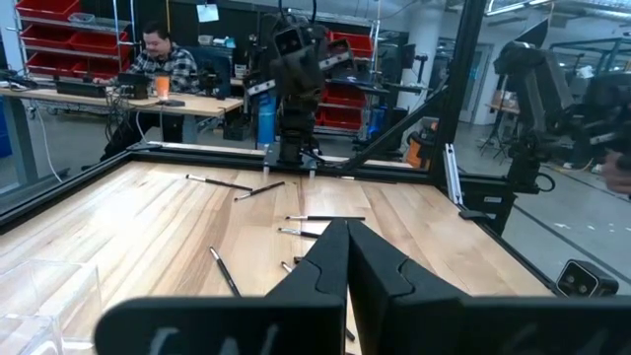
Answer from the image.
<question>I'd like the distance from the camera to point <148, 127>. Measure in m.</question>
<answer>2.075 m</answer>
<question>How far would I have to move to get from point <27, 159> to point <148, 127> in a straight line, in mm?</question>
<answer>1030 mm</answer>
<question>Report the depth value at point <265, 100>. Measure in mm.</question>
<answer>539 mm</answer>
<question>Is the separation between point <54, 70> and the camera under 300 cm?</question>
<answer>No</answer>
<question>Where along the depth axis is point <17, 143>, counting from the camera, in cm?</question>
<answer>220.9 cm</answer>
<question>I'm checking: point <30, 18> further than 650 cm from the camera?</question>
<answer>No</answer>
